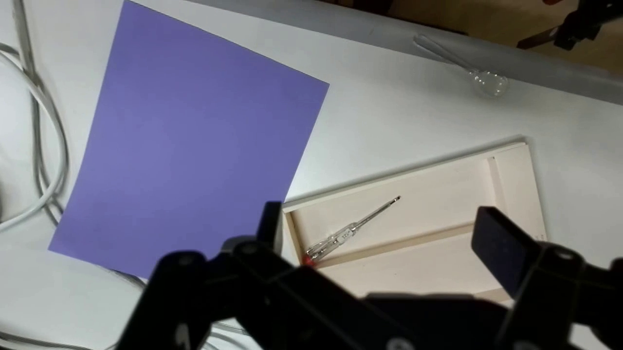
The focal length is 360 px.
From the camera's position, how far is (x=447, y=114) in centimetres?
41.5

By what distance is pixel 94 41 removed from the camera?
0.425 metres

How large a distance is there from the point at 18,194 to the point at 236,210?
29.1 cm

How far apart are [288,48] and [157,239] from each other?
0.295m

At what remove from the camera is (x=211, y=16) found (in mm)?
411

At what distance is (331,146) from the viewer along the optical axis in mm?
431

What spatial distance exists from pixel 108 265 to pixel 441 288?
0.439m

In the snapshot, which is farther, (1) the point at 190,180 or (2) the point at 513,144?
(1) the point at 190,180

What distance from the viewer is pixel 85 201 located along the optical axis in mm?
464

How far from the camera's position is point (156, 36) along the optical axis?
0.419m

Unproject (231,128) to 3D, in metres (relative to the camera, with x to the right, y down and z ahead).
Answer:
(-0.100, -0.059, 0.435)

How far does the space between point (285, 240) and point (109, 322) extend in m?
0.282

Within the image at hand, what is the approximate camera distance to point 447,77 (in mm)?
407

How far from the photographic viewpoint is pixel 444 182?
42.8 centimetres

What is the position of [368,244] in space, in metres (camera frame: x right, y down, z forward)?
(0.069, 0.085, 0.448)

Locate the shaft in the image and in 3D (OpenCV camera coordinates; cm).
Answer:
[378, 211], at (8.0, 4.3, 43.9)
